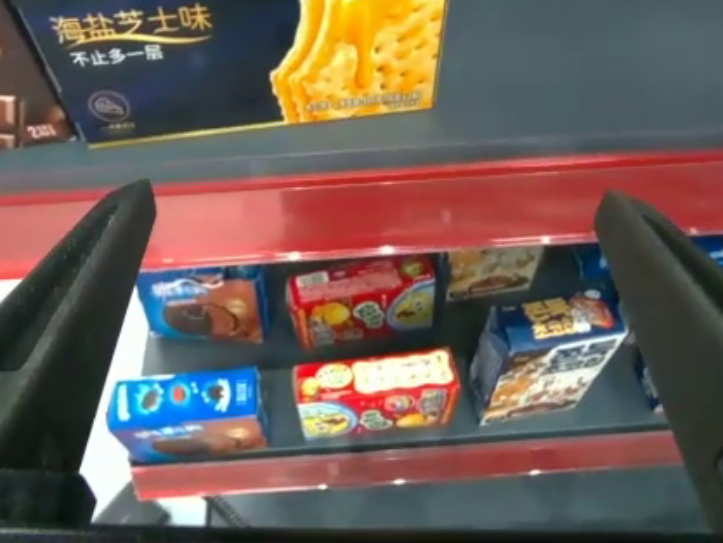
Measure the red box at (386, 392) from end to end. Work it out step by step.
Physical size ≈ 14.8 cm
Edge pixels: (297, 403), (459, 384)
Size in pixels = sqrt((459 - 297)^2 + (403 - 384)^2) = 163 px
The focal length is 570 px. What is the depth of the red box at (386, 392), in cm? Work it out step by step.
Depth = focal length * physical size / size in pixels = 570 * 14.8 / 163 = 51.8 cm
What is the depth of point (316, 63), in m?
0.237
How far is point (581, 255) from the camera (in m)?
0.636
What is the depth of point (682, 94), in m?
0.258
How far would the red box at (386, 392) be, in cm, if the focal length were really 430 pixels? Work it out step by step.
Depth = focal length * physical size / size in pixels = 430 * 14.8 / 163 = 39.0 cm
